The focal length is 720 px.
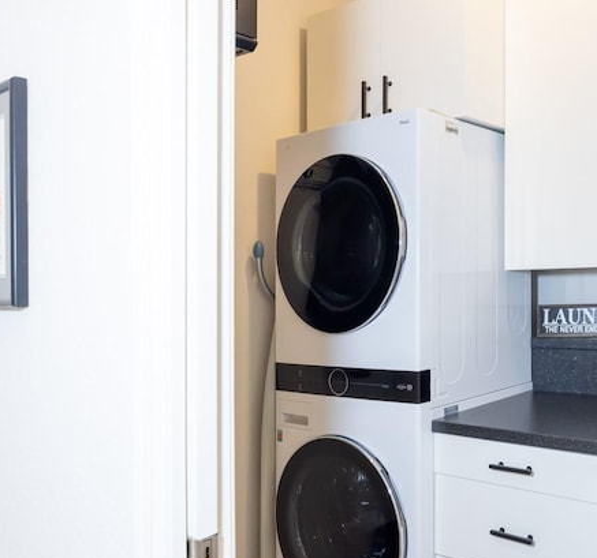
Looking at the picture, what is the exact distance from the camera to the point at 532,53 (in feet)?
8.05

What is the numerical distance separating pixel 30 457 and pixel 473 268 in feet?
5.14

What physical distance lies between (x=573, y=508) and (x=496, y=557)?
0.98ft

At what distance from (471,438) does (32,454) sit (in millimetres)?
1273

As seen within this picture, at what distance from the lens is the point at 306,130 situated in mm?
2901

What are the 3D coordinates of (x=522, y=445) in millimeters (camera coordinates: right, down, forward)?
(630, 468, 1963)

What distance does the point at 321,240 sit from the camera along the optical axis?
2.39 m

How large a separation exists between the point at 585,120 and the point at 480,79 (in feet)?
1.20

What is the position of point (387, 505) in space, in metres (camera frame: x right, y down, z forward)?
(0.27, 0.69, 2.14)

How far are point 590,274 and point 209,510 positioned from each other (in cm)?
205

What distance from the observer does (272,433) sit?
257 centimetres

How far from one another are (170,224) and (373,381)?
131 cm

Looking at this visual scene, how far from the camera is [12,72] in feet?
4.47

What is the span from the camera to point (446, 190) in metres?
2.26

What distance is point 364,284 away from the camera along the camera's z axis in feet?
7.36

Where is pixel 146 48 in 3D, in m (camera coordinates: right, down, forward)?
(-0.21, -0.32, 1.04)

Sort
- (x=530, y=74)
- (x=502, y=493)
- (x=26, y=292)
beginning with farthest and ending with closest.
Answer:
(x=530, y=74), (x=502, y=493), (x=26, y=292)

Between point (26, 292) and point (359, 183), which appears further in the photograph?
point (359, 183)

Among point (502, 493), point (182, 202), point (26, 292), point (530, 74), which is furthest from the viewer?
point (530, 74)

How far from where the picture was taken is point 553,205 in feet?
7.80

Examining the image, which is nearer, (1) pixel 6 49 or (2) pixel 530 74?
(1) pixel 6 49

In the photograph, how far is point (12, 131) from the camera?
1.32 metres

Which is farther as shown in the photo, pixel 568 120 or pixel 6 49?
pixel 568 120
